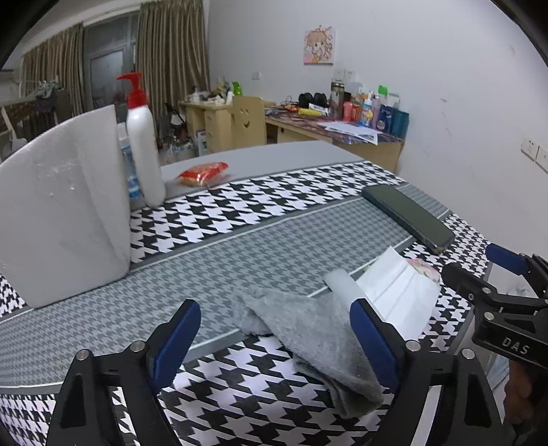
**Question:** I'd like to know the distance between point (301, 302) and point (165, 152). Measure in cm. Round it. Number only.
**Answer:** 327

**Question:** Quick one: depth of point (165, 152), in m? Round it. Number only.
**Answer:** 2.78

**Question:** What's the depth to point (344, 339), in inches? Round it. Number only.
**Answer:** 5

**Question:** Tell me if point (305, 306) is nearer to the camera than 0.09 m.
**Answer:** No

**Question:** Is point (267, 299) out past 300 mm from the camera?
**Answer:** No

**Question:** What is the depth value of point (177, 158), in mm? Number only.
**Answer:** 2197

